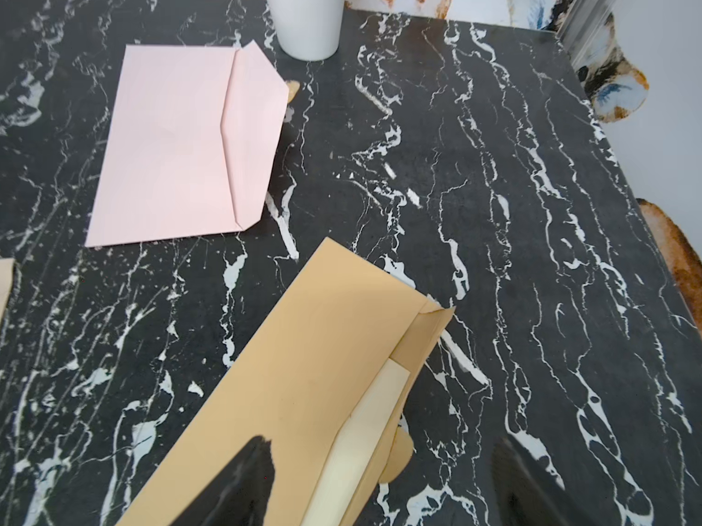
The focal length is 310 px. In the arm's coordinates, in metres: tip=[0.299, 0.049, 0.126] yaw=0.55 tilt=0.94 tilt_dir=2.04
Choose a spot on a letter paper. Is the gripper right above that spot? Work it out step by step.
Letter paper: pixel (361, 439)
Where the gripper would land: (364, 446)
Error right in the picture ≈ -0.002 m
Error up in the picture ≈ 0.004 m
Picture right, in the arm's axes = (cos(yaw), sin(yaw)) = (cos(0.55), sin(0.55)) = (0.853, 0.523)
Picture up, in the arm's axes = (-sin(yaw), cos(yaw)) = (-0.523, 0.853)
Move = error right × picture right + error up × picture up = -0.002 × (0.853, 0.523) + 0.004 × (-0.523, 0.853) = (-0.004, 0.002) m
Goal = tip + move = (0.299, 0.049) + (-0.004, 0.002) = (0.295, 0.051) m
Length of the move = √((-0.004)² + 0.002²) = 0.004 m
Lined up (within 0.02 m)? 0.004 < 0.02, so yes
